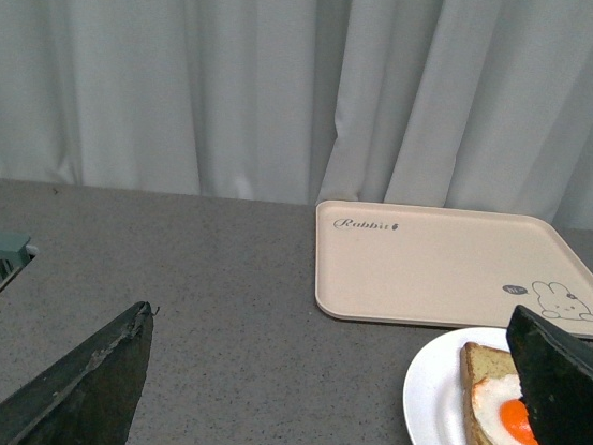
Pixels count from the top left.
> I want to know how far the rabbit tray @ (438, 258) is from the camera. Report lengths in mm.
603 millimeters from the camera.
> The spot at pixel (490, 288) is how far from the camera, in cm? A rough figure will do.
It's about 56 centimeters away.
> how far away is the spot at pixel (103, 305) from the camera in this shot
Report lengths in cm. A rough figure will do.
About 48 centimeters.
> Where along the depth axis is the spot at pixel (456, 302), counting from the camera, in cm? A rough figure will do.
Estimated at 53 centimeters.
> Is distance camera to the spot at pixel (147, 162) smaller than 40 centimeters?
no
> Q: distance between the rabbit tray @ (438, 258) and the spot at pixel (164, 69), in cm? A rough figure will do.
Just about 47 centimeters.
